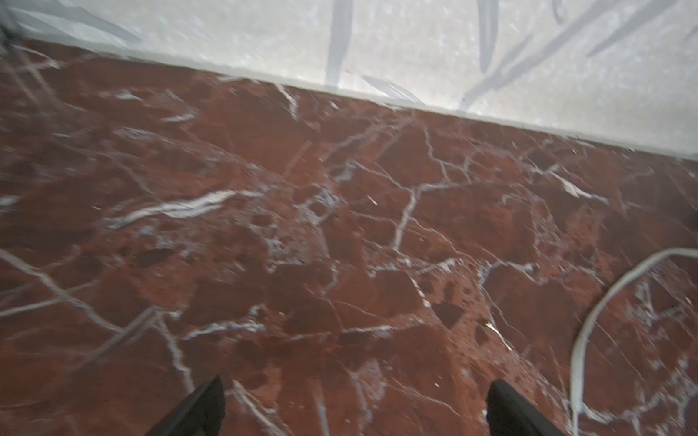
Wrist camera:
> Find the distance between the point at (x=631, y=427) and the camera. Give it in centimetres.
23.6
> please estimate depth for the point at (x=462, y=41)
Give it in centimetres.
38.9
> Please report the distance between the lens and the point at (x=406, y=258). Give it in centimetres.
28.2
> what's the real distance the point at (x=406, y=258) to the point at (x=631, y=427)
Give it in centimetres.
22.9
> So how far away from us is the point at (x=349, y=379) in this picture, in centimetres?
21.7
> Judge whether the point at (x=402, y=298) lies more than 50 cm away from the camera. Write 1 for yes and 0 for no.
0
